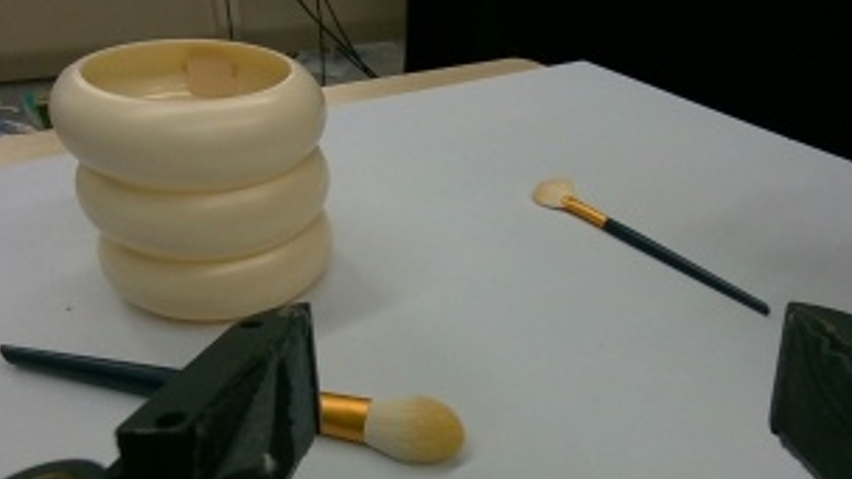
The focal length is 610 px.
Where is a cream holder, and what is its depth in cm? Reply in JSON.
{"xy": [186, 119], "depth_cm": 21.5}
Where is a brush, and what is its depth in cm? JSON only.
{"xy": [553, 194], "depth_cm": 40.0}
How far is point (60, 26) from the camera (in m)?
1.24
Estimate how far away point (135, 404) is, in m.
0.22
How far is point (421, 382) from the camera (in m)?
0.25
